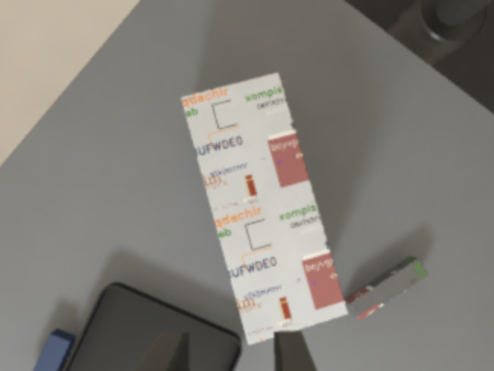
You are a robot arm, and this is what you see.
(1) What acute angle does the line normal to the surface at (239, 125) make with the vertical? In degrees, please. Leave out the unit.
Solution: 0
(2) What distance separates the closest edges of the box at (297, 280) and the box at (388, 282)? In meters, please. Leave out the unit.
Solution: 0.029
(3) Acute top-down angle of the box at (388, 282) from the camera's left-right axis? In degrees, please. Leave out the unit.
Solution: 31
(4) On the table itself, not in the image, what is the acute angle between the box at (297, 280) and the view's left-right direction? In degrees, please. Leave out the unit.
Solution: 74
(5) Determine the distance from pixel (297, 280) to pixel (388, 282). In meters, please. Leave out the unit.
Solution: 0.159
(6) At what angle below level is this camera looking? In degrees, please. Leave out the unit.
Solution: 85
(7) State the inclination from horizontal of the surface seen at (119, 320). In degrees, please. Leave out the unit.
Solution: 0
